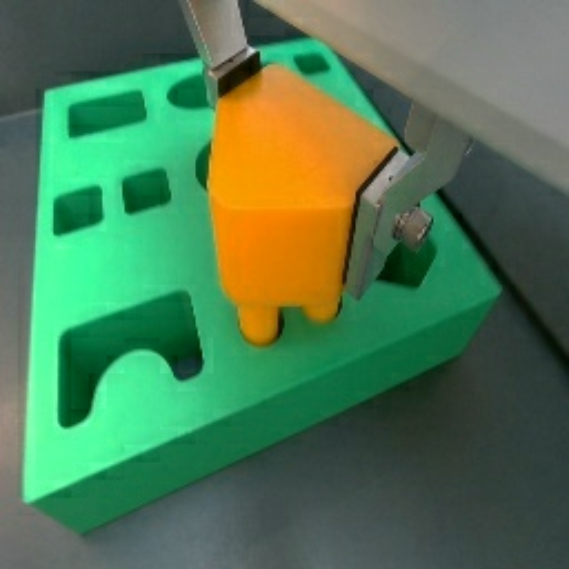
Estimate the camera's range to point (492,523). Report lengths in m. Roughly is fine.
0.17 m
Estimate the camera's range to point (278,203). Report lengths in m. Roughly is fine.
0.11 m
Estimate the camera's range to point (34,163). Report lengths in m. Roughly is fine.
0.29 m
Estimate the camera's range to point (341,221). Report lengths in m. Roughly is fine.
0.11 m
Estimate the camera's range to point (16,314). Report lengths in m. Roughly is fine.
0.22 m
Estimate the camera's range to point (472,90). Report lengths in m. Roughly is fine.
0.06 m
